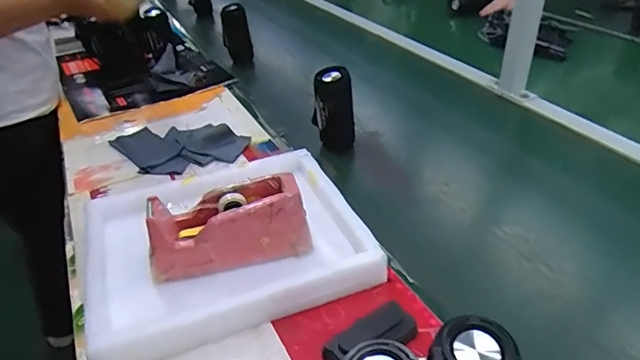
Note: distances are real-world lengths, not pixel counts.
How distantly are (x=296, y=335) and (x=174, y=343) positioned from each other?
0.14 m

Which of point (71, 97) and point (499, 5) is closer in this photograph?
point (71, 97)

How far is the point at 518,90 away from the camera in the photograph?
1080 millimetres

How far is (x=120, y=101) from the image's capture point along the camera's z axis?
1.14 meters

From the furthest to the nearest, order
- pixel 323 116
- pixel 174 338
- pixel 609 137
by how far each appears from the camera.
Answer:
pixel 609 137, pixel 323 116, pixel 174 338

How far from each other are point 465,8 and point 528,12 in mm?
690

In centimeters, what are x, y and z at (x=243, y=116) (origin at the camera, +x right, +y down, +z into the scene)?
(-16.5, -13.8, 104.7)

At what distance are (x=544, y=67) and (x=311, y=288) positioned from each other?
1331 millimetres

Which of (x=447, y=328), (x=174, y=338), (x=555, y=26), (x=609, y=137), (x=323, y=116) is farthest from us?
(x=555, y=26)

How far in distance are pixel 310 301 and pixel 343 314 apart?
0.139 feet

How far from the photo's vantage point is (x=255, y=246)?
610 mm

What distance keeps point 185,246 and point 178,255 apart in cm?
1.4

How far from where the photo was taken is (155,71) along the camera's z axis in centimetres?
116.0

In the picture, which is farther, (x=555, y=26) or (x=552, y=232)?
(x=555, y=26)

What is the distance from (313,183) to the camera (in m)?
0.72

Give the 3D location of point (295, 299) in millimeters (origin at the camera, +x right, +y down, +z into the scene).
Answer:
(-29, 141, 571)

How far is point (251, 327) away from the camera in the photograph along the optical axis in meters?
0.56

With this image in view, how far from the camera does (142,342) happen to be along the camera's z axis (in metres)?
0.52

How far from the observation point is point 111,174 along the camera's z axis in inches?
32.97

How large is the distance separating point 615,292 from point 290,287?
721mm

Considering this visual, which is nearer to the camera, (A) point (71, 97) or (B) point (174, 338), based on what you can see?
(B) point (174, 338)

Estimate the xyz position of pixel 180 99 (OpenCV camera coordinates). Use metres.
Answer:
(-0.331, -0.191, 1.147)

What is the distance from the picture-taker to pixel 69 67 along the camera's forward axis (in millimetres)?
1364
